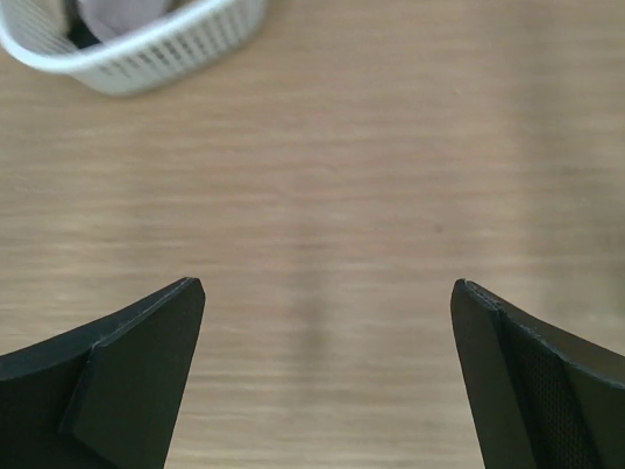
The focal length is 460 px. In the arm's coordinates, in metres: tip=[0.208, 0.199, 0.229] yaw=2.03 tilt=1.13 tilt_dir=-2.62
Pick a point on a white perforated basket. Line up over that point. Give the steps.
White perforated basket: pixel (211, 26)
Spot straight below the gripper: (366, 332)
Offset right in the picture ≈ -0.120 m
Offset up in the picture ≈ 0.245 m
Picture right, in the arm's axes = (cos(yaw), sin(yaw)) = (cos(2.03), sin(2.03)) = (-0.443, 0.896)
Picture up, in the arm's axes = (-sin(yaw), cos(yaw)) = (-0.896, -0.443)
Move = offset right × picture right + offset up × picture up = -0.120 × (-0.443, 0.896) + 0.245 × (-0.896, -0.443) = (-0.166, -0.216) m
Target = tip + move = (0.208, 0.199) + (-0.166, -0.216) = (0.042, -0.017) m
Length of the move = √((-0.166)² + (-0.216)²) = 0.272 m
Lined up before moving (within 0.02 m)? 0.272 ≥ 0.02, so no
